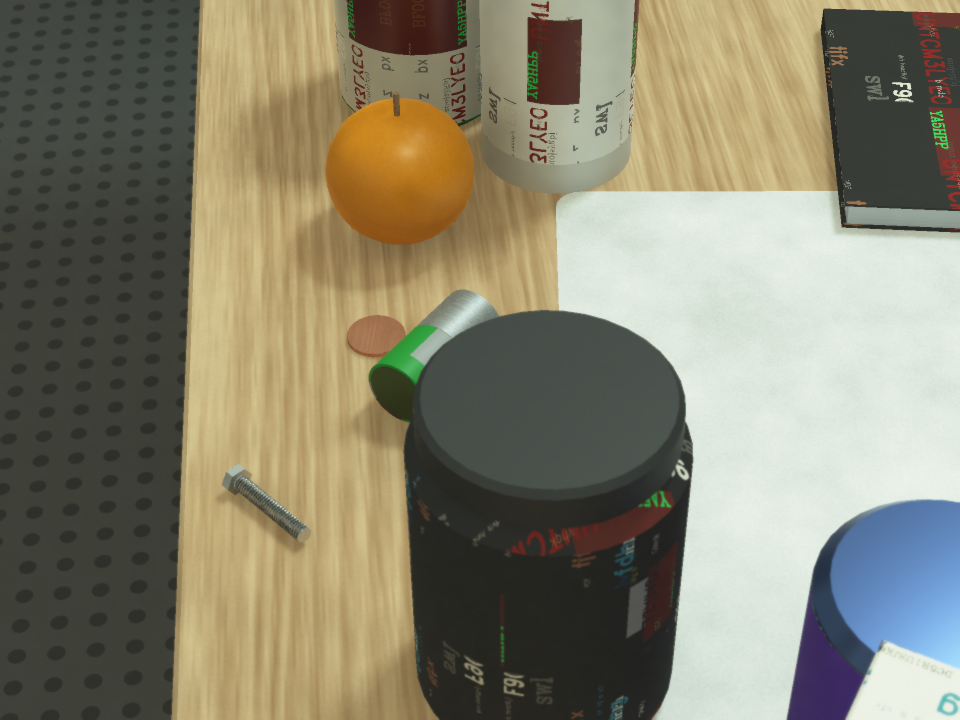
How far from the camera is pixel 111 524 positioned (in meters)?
1.870

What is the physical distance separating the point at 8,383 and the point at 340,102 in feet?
4.404

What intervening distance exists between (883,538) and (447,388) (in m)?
0.123

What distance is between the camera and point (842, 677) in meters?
0.415

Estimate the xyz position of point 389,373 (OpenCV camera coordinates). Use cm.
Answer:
(-3.2, 0.5, 62.6)

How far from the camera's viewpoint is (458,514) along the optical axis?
0.466 m

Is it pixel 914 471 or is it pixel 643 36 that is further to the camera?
pixel 643 36

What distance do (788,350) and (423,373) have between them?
8.87 inches

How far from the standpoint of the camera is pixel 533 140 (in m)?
0.723

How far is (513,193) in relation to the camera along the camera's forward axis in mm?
739

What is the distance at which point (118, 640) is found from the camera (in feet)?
5.758

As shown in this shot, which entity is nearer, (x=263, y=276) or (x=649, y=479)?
(x=649, y=479)

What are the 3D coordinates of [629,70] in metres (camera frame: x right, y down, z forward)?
(0.061, -0.119, 0.718)

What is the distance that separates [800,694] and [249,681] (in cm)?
19.0

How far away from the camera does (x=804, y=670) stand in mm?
437

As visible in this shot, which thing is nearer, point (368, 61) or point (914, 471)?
point (914, 471)

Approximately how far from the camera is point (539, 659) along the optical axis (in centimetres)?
48.8
